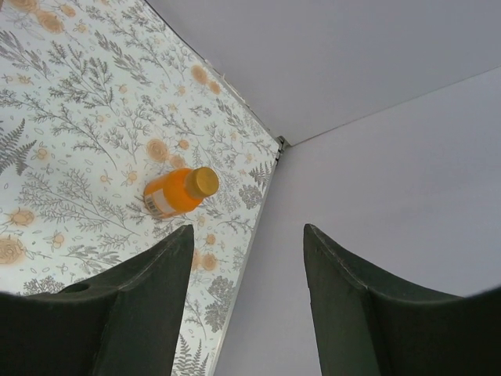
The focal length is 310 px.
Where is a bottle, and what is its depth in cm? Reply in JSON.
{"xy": [173, 195], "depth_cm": 41.6}
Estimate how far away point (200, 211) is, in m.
0.54
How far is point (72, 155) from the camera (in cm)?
40.2
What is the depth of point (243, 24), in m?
0.56
